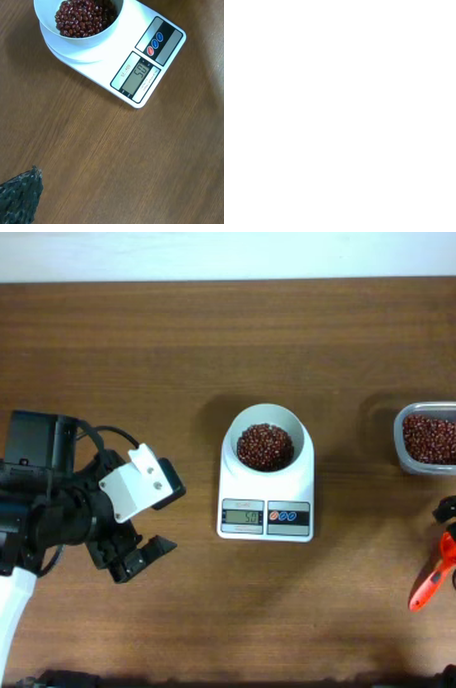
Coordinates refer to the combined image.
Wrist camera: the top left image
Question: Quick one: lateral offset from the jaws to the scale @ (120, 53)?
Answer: Roughly 3.0 cm to the left for the scale @ (120, 53).

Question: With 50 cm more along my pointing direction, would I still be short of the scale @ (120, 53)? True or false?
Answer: false

